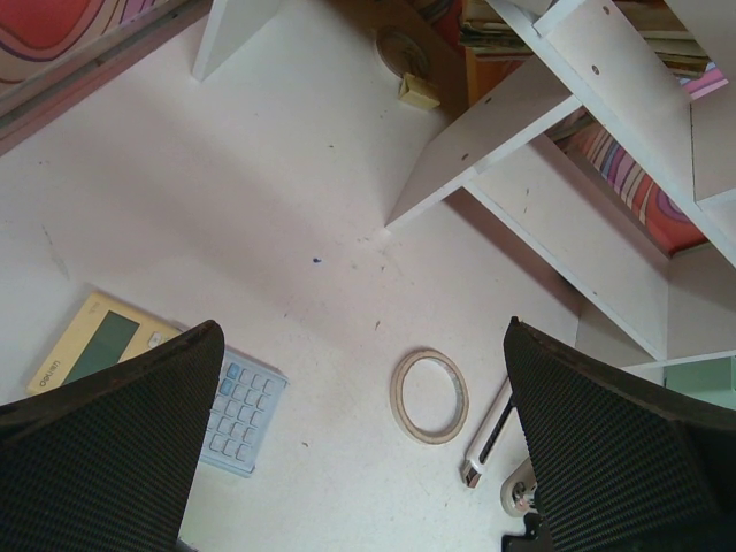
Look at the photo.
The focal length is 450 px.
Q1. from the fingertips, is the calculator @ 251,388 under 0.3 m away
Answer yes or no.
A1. yes

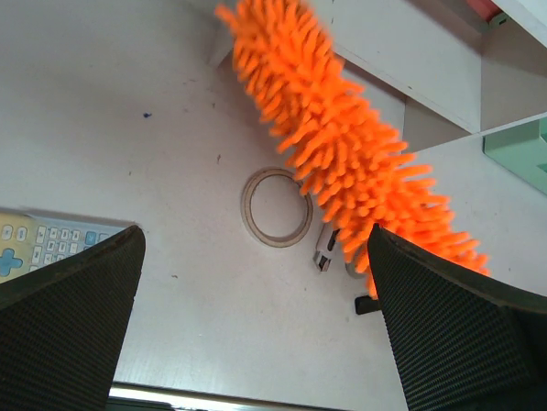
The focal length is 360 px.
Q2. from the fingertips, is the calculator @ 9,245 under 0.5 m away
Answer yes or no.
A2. yes

